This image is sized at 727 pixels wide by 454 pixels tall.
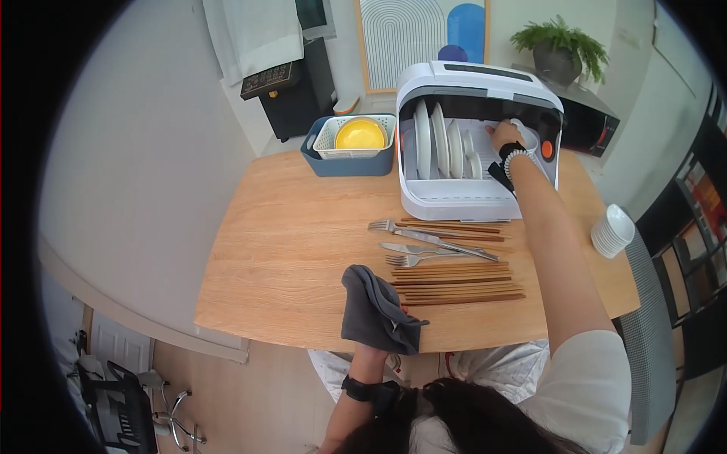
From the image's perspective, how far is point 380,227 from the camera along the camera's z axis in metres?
0.512

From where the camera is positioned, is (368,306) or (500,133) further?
(500,133)

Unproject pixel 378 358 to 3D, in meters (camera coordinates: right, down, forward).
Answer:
(-0.029, 0.187, 0.345)

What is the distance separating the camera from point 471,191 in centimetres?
49.5

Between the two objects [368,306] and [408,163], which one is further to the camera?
[408,163]

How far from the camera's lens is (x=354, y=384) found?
0.335m

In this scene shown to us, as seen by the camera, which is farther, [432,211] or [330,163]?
[330,163]

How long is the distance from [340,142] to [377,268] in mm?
365

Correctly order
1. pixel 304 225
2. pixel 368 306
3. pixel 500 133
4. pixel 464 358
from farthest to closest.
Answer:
pixel 464 358, pixel 304 225, pixel 500 133, pixel 368 306

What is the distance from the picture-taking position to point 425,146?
0.400m

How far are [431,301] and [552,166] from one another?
0.422 metres

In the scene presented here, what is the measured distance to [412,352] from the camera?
35.6 centimetres

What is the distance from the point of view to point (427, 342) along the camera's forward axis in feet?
1.236

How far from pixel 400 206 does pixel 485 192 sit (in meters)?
0.200

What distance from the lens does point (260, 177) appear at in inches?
24.65

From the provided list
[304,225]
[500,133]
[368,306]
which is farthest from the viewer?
[304,225]

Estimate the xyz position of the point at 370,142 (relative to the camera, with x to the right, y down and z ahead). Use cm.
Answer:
(-6.8, -27.1, 58.3)

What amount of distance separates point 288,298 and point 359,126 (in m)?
0.464

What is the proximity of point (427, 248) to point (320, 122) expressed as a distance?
0.470 metres

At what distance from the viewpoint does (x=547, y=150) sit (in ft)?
1.443

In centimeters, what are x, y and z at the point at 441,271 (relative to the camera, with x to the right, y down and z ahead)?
(8.8, 5.6, 44.3)

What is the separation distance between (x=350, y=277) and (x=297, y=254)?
207mm

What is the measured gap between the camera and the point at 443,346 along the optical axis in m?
0.375
